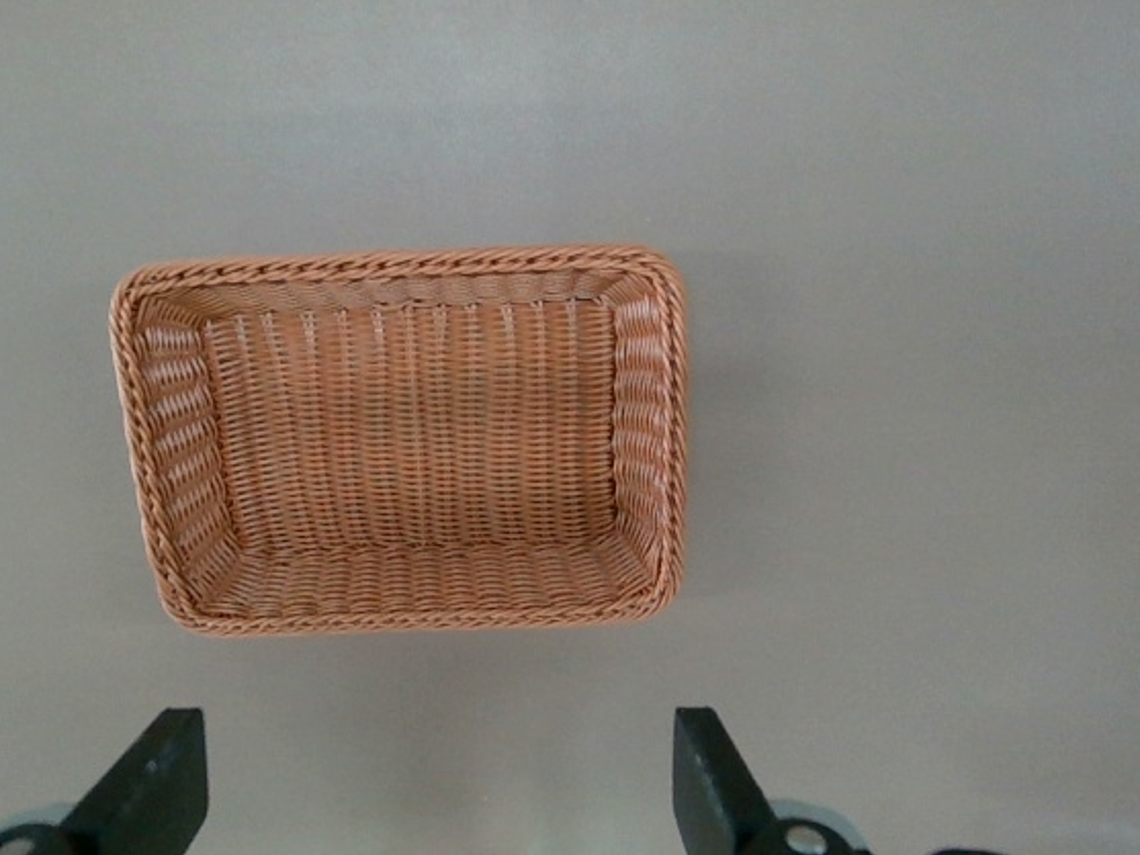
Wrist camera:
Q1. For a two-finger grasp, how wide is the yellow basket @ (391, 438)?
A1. The yellow basket @ (391, 438): about 0.241m.

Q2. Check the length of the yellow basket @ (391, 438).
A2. Roughly 0.338m.

